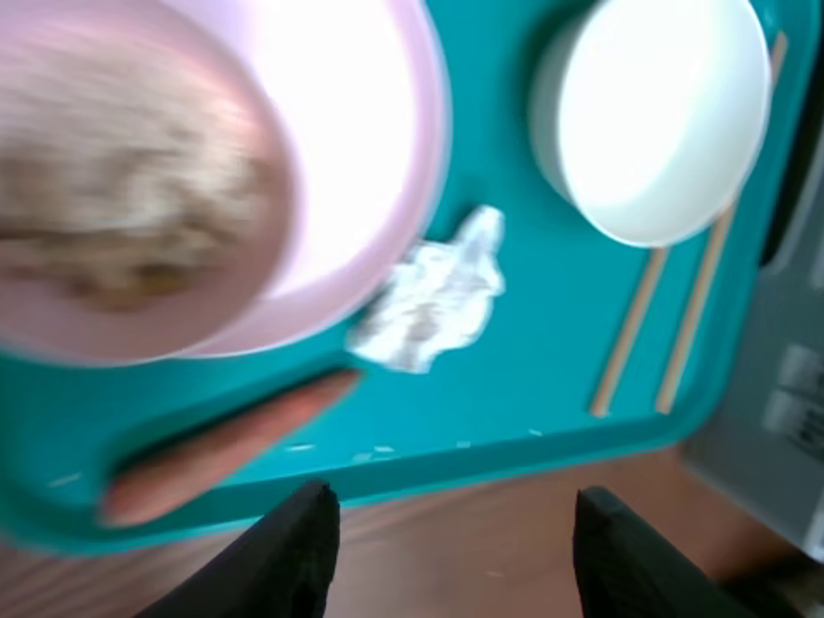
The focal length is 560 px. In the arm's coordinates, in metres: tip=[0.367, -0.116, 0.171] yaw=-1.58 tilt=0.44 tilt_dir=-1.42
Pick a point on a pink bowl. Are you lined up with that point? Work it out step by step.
Pink bowl: at (12, 311)
Going straight down, the gripper lands at: (288, 245)
Offset right in the picture ≈ -0.096 m
Offset up in the picture ≈ -0.006 m
Picture right, in the arm's axes = (cos(yaw), sin(yaw)) = (cos(-1.58), sin(-1.58)) = (-0.009, -1.000)
Picture up, in the arm's axes = (-sin(yaw), cos(yaw)) = (1.000, -0.009)
Move = offset right × picture right + offset up × picture up = -0.096 × (-0.009, -1.000) + (-0.006) × (1.000, -0.009) = (-0.005, 0.096) m
Goal = tip + move = (0.367, -0.116) + (-0.005, 0.096) = (0.362, -0.020) m
Distance to move = √((-0.005)² + 0.096²) = 0.096 m
Lined up (within 0.02 m)? 0.096 ≥ 0.02, so no
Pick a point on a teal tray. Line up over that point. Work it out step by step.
Teal tray: at (481, 421)
Going straight down, the gripper lands at: (288, 245)
Offset right in the picture ≈ 0.099 m
Offset up in the picture ≈ -0.118 m
Picture right, in the arm's axes = (cos(yaw), sin(yaw)) = (cos(-1.58), sin(-1.58)) = (-0.009, -1.000)
Picture up, in the arm's axes = (-sin(yaw), cos(yaw)) = (1.000, -0.009)
Move = offset right × picture right + offset up × picture up = 0.099 × (-0.009, -1.000) + (-0.118) × (1.000, -0.009) = (-0.119, -0.098) m
Goal = tip + move = (0.367, -0.116) + (-0.119, -0.098) = (0.248, -0.214) m
Distance to move = √((-0.119)² + (-0.098)²) = 0.154 m
Lined up before the move (within 0.02 m)? 0.154 ≥ 0.02, so no
